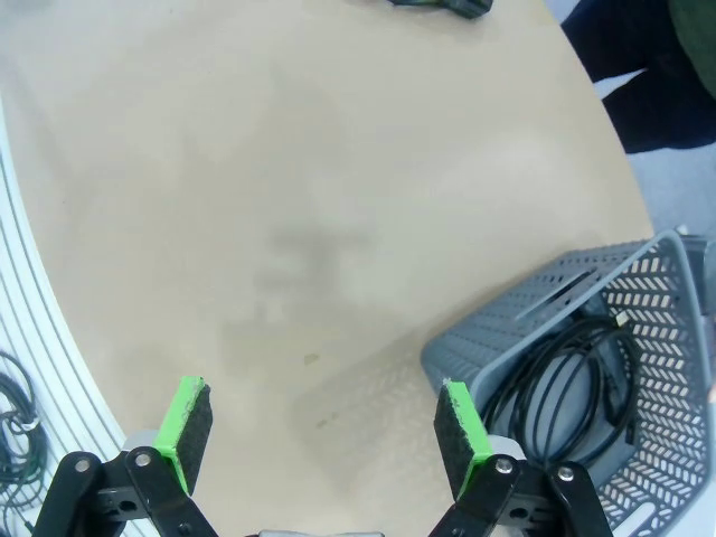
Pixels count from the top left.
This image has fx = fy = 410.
### Estimate the camera's range to the surface at <458, 172>. I need it in centimeters.
35 cm.

### Measure the straight-line distance from the surface at <288, 262> to the surface at <370, 116>. I need it in centimeters.
14 cm.

### Let me know the depth of the surface at <288, 262>. I need it in centimeters.
33 cm.

